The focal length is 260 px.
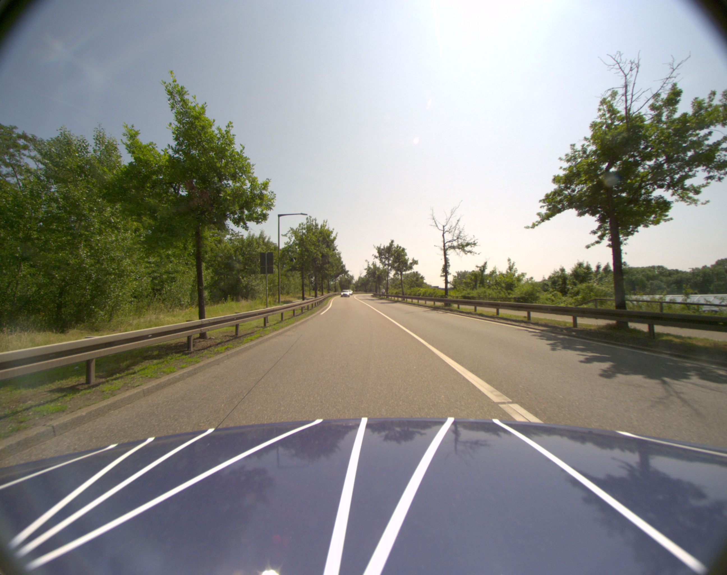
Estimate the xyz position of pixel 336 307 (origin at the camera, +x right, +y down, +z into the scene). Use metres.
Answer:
(-2.49, 1.52, 22.53)

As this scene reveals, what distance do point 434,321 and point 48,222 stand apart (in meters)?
14.8

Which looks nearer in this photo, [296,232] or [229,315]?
[229,315]

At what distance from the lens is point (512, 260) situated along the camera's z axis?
22997 millimetres

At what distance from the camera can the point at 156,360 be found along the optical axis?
5701 millimetres

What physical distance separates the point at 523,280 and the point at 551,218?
11635 millimetres

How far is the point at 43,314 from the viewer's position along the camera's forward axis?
378 inches

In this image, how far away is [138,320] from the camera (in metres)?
11.9

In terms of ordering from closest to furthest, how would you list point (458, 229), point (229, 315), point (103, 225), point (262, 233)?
point (103, 225)
point (229, 315)
point (458, 229)
point (262, 233)

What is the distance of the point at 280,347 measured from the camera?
7489mm

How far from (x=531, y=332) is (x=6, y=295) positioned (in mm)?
17971

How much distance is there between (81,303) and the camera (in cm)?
855

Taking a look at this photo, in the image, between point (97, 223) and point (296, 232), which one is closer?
point (97, 223)

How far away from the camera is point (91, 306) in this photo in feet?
31.3

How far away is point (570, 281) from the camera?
1646 cm

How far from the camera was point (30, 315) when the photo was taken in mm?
9241

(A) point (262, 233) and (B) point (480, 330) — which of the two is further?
(A) point (262, 233)

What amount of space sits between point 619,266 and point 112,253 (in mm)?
16739

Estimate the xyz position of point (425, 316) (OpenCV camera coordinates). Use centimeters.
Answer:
(353, 151, 1480)

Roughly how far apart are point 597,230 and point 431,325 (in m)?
6.62

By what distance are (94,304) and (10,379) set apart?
10.2m

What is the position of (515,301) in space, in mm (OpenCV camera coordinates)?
(9694, 713, 16407)

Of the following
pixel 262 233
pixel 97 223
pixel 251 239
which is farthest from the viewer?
pixel 262 233
